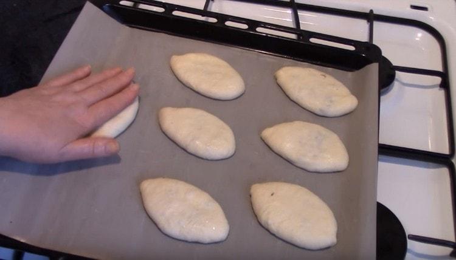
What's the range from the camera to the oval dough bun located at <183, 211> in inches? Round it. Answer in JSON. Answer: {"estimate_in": 32}
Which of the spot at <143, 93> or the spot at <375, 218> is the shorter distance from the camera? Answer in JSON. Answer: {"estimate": "spot at <375, 218>"}
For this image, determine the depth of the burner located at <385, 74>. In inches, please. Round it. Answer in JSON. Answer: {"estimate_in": 37}
